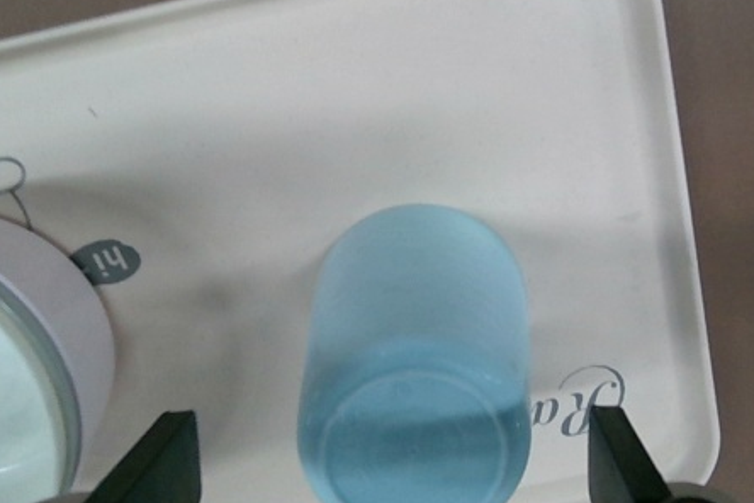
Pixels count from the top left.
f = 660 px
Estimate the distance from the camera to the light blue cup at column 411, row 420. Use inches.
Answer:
Around 5.8 inches
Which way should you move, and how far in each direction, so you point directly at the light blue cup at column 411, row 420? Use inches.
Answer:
0.2 inches to the right; 0.3 inches up
